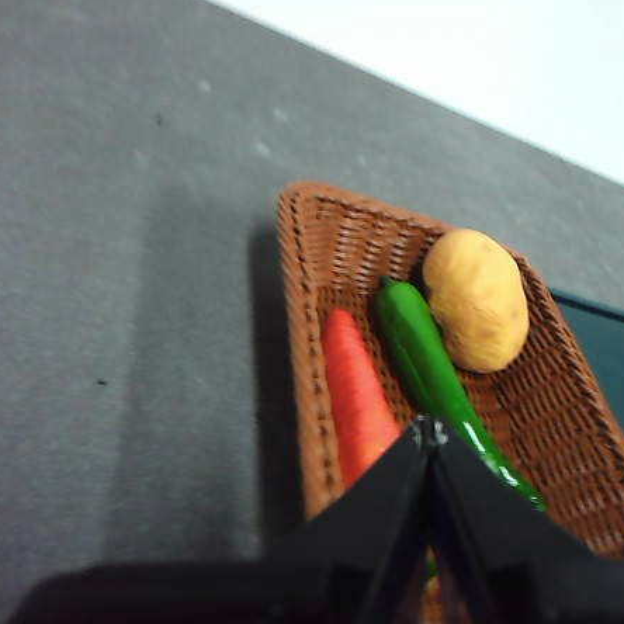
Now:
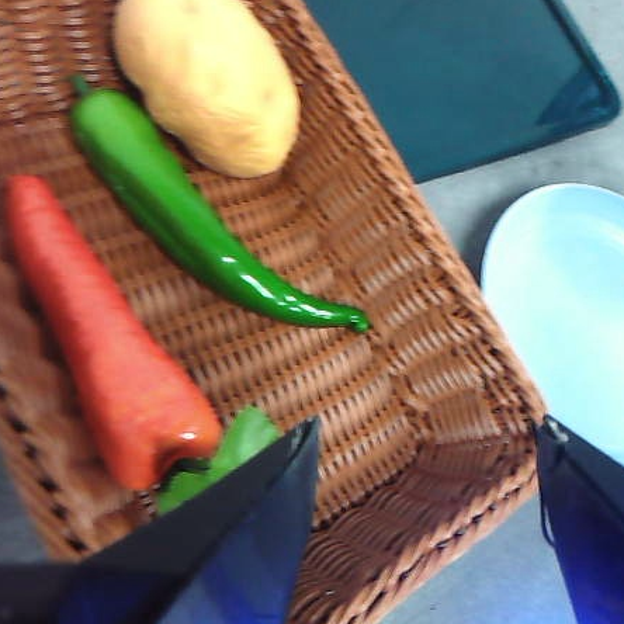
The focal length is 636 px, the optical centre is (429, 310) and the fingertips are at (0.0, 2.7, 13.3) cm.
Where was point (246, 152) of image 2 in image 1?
[487, 346]
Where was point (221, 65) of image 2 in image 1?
[494, 284]
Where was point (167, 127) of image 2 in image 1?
[439, 317]
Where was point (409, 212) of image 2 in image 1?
[603, 421]
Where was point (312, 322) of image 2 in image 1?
[504, 482]
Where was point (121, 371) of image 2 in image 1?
[376, 426]
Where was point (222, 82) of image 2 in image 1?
[491, 293]
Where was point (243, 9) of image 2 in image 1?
[515, 264]
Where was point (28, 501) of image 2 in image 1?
[312, 461]
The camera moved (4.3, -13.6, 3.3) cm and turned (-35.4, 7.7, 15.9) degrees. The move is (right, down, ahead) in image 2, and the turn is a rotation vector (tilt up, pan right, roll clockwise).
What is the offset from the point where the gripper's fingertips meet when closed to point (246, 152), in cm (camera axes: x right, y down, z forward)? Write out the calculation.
Match in image 1: (487, 346)
Lens distortion: small
Without the rotation = (487, 346) rotated by (35.4, -7.7, -15.9) degrees = (348, -93)
Parallax in y = -93 - 152 = -245 px
Pixels from centre = -93 - 310 = -403 px
Depth = (focal length * move down - pixels from centre * move ahead) / parallax = (636 * (-13.6) - (-403) * 3.3) / (-245) = (-8649.6 - (-1329.9)) / (-245) = -7319.7 / (-245) = 29.9 cm
Right of the camera = (x - centre x) * depth / focal length = (246 - 429) * 29.9 / 636 = -8.6 cm
Down from the camera = (y - centre y) * depth / focal length = (152 - 310) * 29.9 / 636 = -7.4 cm
From the fingertips = (right, down, depth) - fingertips = (-8.6, -7.4, 29.9) - (0.0, 2.7, 13.3) = (-8.6, -10.1, 16.6) cm
Would closing now pinch that exact spot? no
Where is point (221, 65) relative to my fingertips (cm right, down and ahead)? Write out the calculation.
Match in image 1: (494, 284)
Lens distortion: small
Without the rotation = (494, 284) rotated by (35.4, -7.7, -15.9) degrees = (334, -186)
Parallax in y = -186 - 65 = -251 px
Pixels from centre = -186 - 310 = -496 px
Depth = (focal length * move down - pixels from centre * move ahead) / parallax = (636 * (-13.6) - (-496) * 3.3) / (-251) = (-8649.6 - (-1636.8)) / (-251) = -7012.8 / (-251) = 27.9 cm
Right of the camera = (x - centre x) * depth / focal length = (221 - 429) * 27.9 / 636 = -9.1 cm
Down from the camera = (y - centre y) * depth / focal length = (65 - 310) * 27.9 / 636 = -10.7 cm
From the fingertips = (right, down, depth) - fingertips = (-9.1, -10.7, 27.9) - (0.0, 2.7, 13.3) = (-9.1, -13.4, 14.6) cm
Would closing now pinch that exact spot? no
